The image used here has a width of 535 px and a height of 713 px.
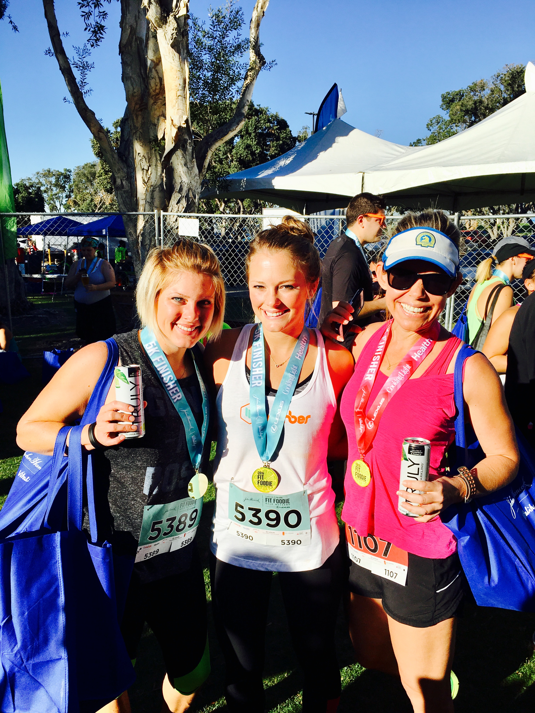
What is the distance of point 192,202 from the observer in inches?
388

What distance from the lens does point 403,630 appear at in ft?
5.98

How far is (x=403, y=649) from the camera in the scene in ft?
6.01

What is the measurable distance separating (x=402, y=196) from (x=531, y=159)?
14.4 ft

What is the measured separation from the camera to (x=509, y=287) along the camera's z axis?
419 centimetres

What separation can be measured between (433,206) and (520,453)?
37.6ft

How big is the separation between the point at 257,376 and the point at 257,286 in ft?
1.24

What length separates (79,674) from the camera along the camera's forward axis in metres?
1.62

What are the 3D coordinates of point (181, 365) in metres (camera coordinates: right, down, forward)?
(-0.35, 0.04, 2.02)

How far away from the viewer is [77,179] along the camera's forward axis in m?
69.3

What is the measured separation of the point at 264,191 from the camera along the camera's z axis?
1208cm

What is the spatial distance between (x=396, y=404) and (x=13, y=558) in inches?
53.0

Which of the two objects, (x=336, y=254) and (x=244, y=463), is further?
(x=336, y=254)

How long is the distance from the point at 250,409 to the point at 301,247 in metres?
0.71

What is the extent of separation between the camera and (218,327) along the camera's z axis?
7.02 ft

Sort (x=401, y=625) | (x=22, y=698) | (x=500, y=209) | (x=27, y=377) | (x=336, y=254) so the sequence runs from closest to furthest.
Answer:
(x=22, y=698) → (x=401, y=625) → (x=336, y=254) → (x=27, y=377) → (x=500, y=209)

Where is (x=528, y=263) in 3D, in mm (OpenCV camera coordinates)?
(2100, -749, 3941)

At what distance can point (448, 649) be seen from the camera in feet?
5.90

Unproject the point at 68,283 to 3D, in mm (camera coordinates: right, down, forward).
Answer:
(-3515, -1287, 8672)

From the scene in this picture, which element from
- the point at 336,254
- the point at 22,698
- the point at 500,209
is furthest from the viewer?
the point at 500,209

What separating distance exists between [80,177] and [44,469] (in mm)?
74738

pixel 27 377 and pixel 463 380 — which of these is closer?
pixel 463 380

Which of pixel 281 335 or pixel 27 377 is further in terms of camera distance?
pixel 27 377
